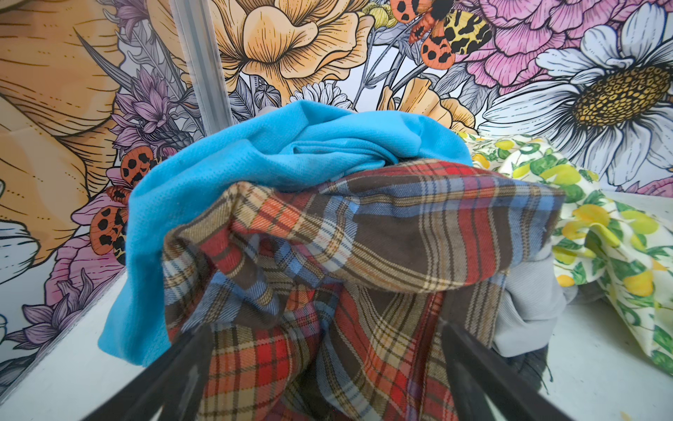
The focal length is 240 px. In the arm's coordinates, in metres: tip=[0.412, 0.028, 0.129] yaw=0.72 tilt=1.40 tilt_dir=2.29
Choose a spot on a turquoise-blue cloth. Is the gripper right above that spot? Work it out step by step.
Turquoise-blue cloth: pixel (309, 144)
Where the gripper would land: (323, 397)
Gap right in the picture: about -0.010 m
Gap up in the picture: about 0.093 m
Picture right, in the arm's axes = (cos(yaw), sin(yaw)) = (cos(0.72), sin(0.72)) = (0.752, 0.659)
Picture up, in the arm's axes = (-sin(yaw), cos(yaw)) = (-0.659, 0.752)
Move = gap right * picture right + gap up * picture up = -0.010 * (0.752, 0.659) + 0.093 * (-0.659, 0.752) = (-0.069, 0.063) m
New position = tip + move = (0.412, 0.028) + (-0.069, 0.063) = (0.343, 0.091) m
Distance to move = sqrt((-0.069)^2 + 0.063^2) = 0.093 m
Lined up (within 0.02 m)? 0.093 >= 0.02, so no
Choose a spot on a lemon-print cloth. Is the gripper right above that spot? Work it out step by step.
Lemon-print cloth: pixel (604, 239)
Where the gripper would land: (323, 397)
Gap right in the picture: about 0.208 m
Gap up in the picture: about 0.078 m
Picture right, in the arm's axes = (cos(yaw), sin(yaw)) = (cos(0.72), sin(0.72)) = (0.752, 0.659)
Picture up, in the arm's axes = (-sin(yaw), cos(yaw)) = (-0.659, 0.752)
Move = gap right * picture right + gap up * picture up = 0.208 * (0.752, 0.659) + 0.078 * (-0.659, 0.752) = (0.105, 0.196) m
New position = tip + move = (0.412, 0.028) + (0.105, 0.196) = (0.517, 0.224) m
Distance to move = sqrt(0.105^2 + 0.196^2) = 0.222 m
Lined up (within 0.02 m)? 0.222 >= 0.02, so no
